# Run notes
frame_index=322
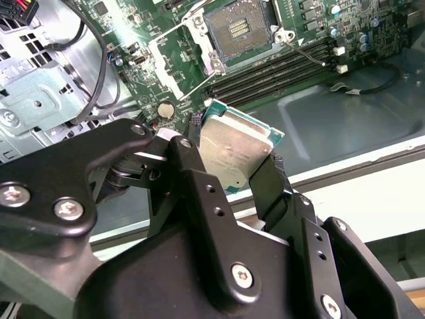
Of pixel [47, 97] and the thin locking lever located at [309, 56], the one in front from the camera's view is pixel [47, 97].
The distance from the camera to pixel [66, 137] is 281 mm.
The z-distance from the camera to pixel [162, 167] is 114 mm.
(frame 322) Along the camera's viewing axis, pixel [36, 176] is 67 mm out.
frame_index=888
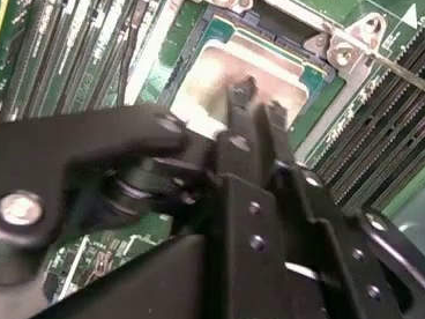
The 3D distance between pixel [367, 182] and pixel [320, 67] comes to 59 mm.
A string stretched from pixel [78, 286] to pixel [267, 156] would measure 144 mm.
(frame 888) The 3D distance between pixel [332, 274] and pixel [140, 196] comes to 47 mm.
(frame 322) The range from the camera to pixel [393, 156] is 180 mm.
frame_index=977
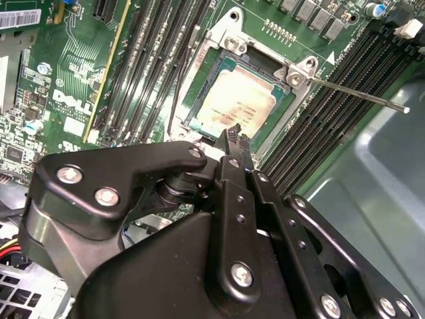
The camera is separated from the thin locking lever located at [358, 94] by 125 mm.
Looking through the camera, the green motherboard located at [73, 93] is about 176 mm away.
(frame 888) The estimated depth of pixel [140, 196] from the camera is 111 mm.
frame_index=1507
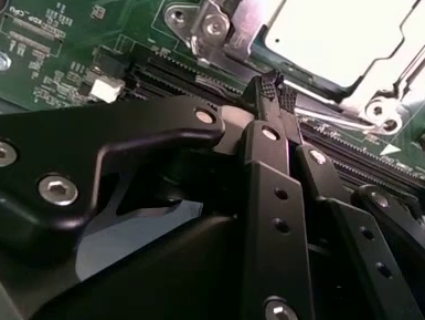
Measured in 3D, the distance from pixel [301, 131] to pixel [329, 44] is 40 mm.
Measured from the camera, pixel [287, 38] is 146 mm away.
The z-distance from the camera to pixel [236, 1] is 141 mm.
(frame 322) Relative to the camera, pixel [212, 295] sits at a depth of 61 mm.
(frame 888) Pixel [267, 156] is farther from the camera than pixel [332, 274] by 41 mm.
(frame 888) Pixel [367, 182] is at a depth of 191 mm.
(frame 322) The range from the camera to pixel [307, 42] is 277 mm.
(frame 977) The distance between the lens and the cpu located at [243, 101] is 170 mm.
